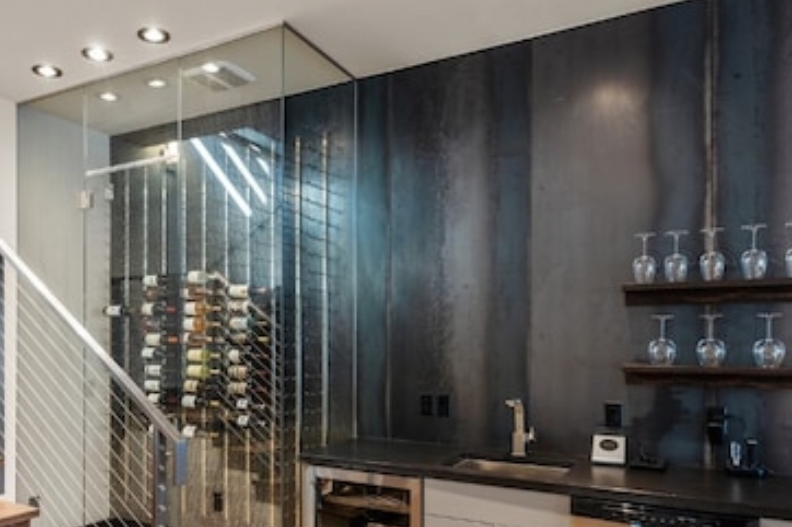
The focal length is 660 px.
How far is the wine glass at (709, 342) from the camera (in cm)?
274.6
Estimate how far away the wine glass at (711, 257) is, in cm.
272.7
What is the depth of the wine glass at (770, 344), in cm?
263.9
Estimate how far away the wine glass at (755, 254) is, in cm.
265.2
